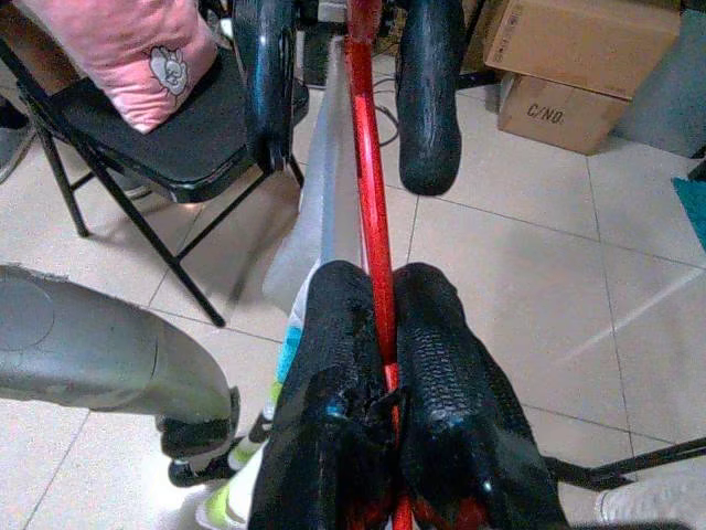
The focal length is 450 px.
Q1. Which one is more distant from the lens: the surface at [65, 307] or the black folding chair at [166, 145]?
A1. The black folding chair at [166, 145].

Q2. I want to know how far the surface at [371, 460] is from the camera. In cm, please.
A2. 5.9cm.

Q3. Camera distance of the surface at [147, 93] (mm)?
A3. 767mm.

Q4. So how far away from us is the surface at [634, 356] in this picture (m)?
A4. 1.080m.

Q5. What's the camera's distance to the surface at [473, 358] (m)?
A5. 0.066m.

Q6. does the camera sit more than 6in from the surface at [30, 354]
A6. Yes.

